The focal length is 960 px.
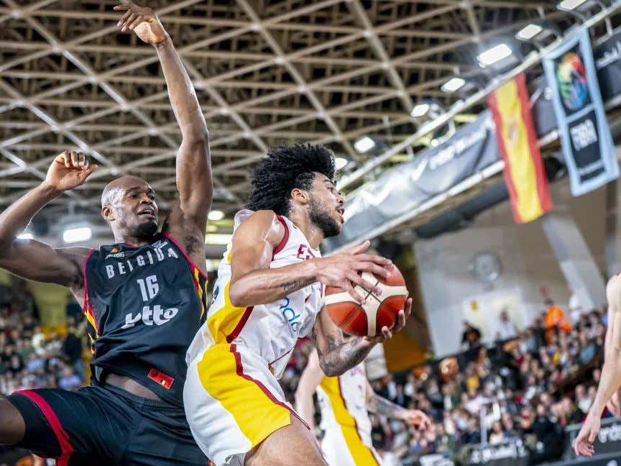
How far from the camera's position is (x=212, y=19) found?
62.1ft

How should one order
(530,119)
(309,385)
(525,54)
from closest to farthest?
(309,385)
(530,119)
(525,54)

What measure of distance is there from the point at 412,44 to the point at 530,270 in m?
6.72

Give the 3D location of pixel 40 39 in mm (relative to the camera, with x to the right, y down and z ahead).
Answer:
(-6046, -4342, 21300)

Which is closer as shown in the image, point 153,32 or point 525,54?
point 153,32

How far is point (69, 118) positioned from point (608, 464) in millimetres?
16696

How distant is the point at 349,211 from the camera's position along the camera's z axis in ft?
73.8

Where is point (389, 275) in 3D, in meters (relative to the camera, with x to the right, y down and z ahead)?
(0.28, 0.15, 3.43)

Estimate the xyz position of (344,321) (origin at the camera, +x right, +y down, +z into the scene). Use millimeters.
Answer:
(156, 408, 4424)

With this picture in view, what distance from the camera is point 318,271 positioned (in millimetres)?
3369

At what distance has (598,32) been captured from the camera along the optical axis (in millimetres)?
19076

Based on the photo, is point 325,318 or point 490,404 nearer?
point 325,318

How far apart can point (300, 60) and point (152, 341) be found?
16.6 m

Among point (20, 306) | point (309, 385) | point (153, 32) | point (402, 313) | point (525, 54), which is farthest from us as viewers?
point (20, 306)

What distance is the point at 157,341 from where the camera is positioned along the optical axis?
14.3 ft

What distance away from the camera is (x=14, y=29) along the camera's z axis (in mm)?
20767

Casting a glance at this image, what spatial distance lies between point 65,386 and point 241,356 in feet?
61.3

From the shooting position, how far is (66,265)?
4.75 metres

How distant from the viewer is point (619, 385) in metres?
6.04

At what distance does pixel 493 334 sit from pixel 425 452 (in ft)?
29.1

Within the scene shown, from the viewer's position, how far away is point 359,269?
10.7 ft

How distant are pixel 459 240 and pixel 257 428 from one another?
22.8m

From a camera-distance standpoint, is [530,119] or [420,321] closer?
[530,119]
